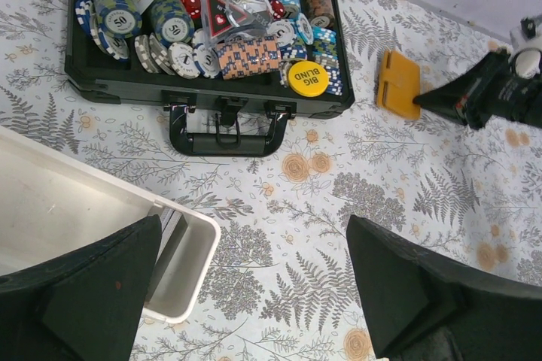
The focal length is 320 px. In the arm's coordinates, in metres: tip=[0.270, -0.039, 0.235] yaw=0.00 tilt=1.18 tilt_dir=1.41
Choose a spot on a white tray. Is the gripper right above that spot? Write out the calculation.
White tray: at (31, 204)
Where the gripper would land: (182, 253)
Offset right in the image ≈ -0.144 m
Offset up in the image ≈ 0.041 m
Image right, in the arm's axes = (cos(yaw), sin(yaw)) = (cos(0.00), sin(0.00)) = (1.000, 0.000)
Image up, in the arm's axes = (-sin(yaw), cos(yaw)) = (0.000, 1.000)
Move = offset right * image right + offset up * image up = -0.144 * (1.000, 0.000) + 0.041 * (0.000, 1.000) = (-0.144, 0.041) m
Goal = tip + move = (0.270, -0.039) + (-0.144, 0.041) = (0.126, 0.002) m
Distance to move = sqrt((-0.144)^2 + 0.041^2) = 0.150 m
Lined up (within 0.02 m)? 0.150 >= 0.02, so no
